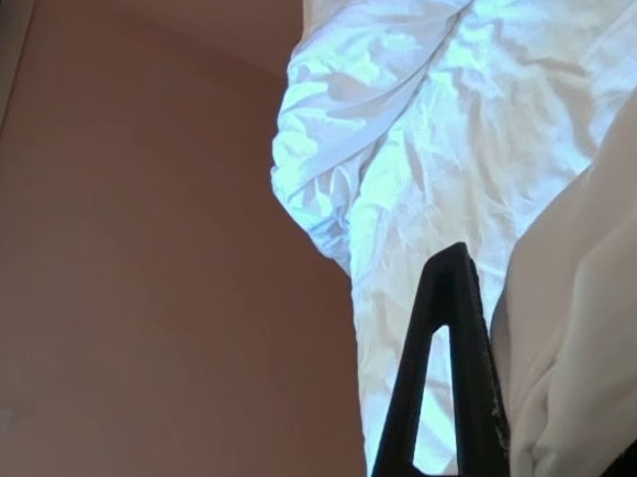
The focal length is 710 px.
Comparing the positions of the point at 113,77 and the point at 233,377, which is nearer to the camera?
the point at 233,377

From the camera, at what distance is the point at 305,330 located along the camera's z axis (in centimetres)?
213.4

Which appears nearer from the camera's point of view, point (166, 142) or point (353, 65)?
point (353, 65)

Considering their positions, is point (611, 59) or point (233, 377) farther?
point (233, 377)

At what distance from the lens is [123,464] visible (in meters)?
1.655

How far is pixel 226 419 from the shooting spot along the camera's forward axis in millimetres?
1840

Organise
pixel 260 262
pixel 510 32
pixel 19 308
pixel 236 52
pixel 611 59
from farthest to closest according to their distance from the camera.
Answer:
pixel 236 52
pixel 260 262
pixel 19 308
pixel 510 32
pixel 611 59

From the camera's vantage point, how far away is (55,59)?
2.252 m

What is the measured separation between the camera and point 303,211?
4.296 ft

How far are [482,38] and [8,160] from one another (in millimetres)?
1393

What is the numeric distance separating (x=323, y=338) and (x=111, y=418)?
670mm

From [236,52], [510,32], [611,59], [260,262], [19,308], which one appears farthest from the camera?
[236,52]

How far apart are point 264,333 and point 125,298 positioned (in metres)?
0.382

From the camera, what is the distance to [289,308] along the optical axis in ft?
7.053

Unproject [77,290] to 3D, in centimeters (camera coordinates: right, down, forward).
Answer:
(-58.4, 13.3, 185.6)

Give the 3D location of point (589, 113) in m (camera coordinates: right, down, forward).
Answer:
(0.312, -0.146, 0.788)

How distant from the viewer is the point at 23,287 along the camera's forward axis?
1796 mm

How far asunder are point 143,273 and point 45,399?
433mm

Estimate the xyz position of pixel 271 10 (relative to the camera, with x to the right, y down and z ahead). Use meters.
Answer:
(-0.150, -0.786, 2.567)

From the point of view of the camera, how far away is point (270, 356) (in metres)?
2.020

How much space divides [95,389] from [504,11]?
4.154 ft

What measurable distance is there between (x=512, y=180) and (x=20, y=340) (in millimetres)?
1274

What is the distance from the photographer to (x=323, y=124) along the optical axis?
1187 mm
